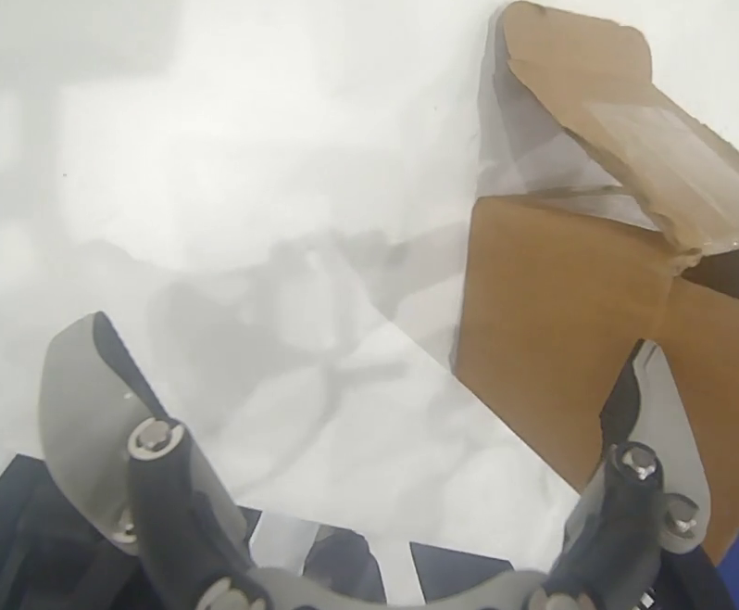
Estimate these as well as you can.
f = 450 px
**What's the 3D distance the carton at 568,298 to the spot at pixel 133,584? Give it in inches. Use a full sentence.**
Measured point to point, the carton at 568,298 and the spot at pixel 133,584 are 5.1 in apart.

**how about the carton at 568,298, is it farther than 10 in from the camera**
No.

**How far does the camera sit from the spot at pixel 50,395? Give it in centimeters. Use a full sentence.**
The spot at pixel 50,395 has a depth from the camera of 9.1 cm.

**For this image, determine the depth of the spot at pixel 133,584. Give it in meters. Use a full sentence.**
The range from the camera to the spot at pixel 133,584 is 0.077 m.

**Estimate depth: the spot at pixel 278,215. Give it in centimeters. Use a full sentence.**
The estimated depth of the spot at pixel 278,215 from the camera is 14.0 cm.

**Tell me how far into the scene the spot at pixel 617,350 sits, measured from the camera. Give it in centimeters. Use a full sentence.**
The spot at pixel 617,350 is at a depth of 12.3 cm.

